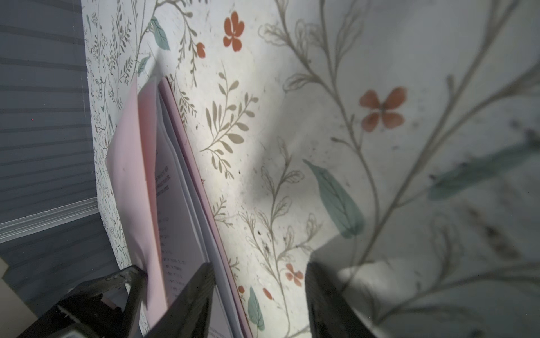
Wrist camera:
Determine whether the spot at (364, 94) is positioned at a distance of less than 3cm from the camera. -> no
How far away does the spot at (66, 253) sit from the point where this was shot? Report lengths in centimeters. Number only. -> 68.6
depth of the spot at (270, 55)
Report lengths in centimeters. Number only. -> 8.5
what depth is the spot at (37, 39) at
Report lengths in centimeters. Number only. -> 32.9
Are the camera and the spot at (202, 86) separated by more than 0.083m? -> yes
